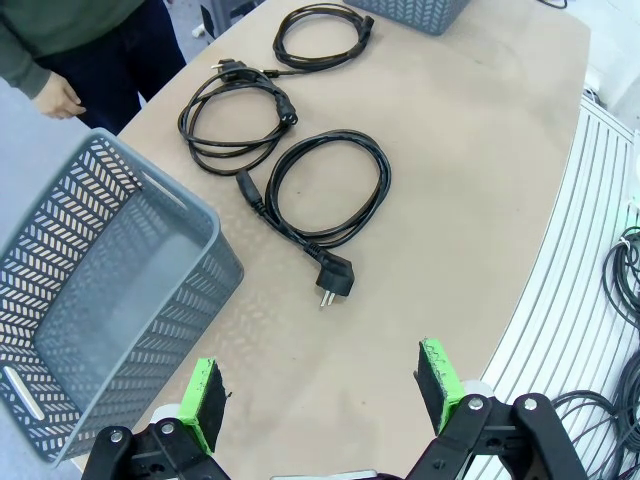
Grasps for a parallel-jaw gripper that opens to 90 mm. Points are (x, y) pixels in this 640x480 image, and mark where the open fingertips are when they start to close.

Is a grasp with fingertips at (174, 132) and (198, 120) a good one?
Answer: Yes

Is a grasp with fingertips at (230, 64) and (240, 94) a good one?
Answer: Yes

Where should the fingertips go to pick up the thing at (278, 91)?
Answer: [[258, 99], [286, 88]]

